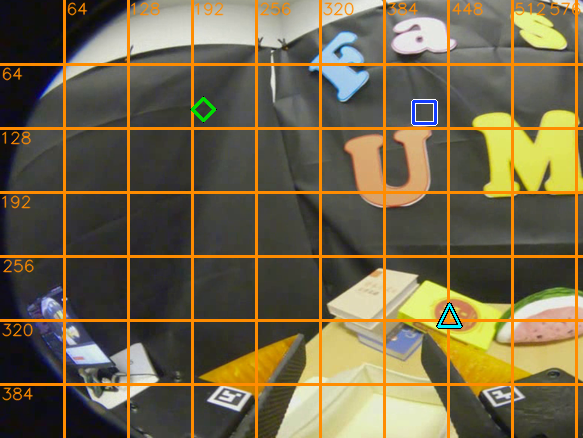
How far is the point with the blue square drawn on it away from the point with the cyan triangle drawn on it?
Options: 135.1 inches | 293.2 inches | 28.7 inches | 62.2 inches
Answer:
28.7 inches
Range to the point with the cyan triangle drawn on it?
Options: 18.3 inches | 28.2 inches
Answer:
18.3 inches
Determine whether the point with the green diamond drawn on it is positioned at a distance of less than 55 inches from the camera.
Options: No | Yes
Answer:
Yes
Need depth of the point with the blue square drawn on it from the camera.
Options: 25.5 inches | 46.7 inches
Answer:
25.5 inches
